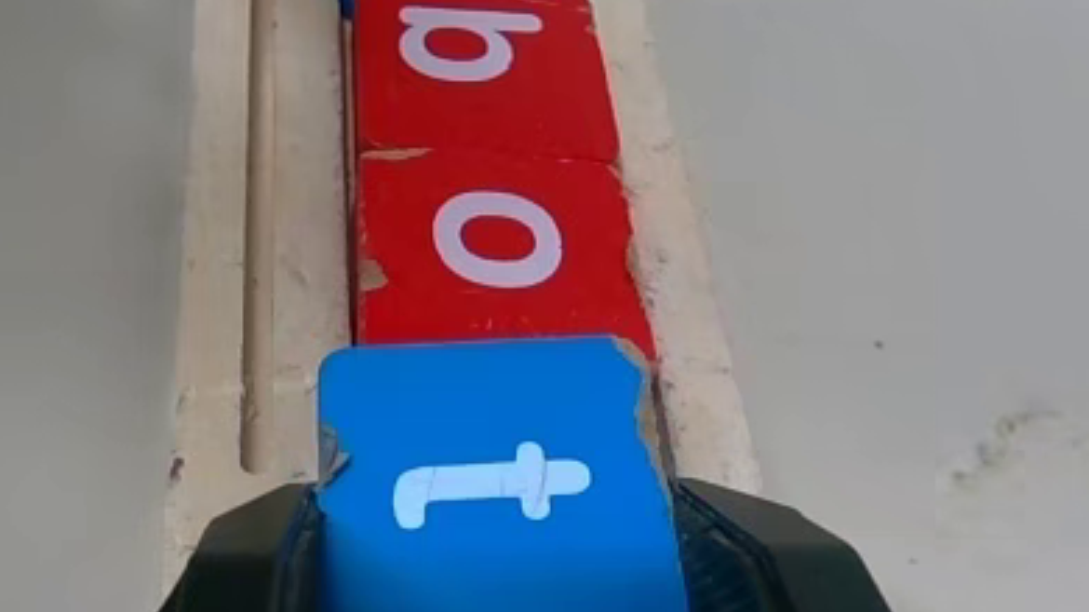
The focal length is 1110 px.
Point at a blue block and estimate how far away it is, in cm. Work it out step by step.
Location: (501, 546)
Edges: (323, 524), (669, 507)
Size in pixels = √((669 − 323)² + (524 − 507)²) = 346 px
Physical size ≈ 2.8 cm
Depth = focal length × physical size ÷ size in pixels = 1110 × 2.8 ÷ 346 = 9.0 cm
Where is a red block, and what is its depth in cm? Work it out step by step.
Location: (464, 62)
Edges: (355, 61), (604, 73)
Size in pixels = √((604 − 355)² + (73 − 61)²) = 249 px
Physical size ≈ 2.9 cm
Depth = focal length × physical size ÷ size in pixels = 1110 × 2.9 ÷ 249 = 12.9 cm
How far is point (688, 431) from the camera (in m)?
0.116
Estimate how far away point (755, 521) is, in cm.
8.5
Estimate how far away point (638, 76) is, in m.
0.142
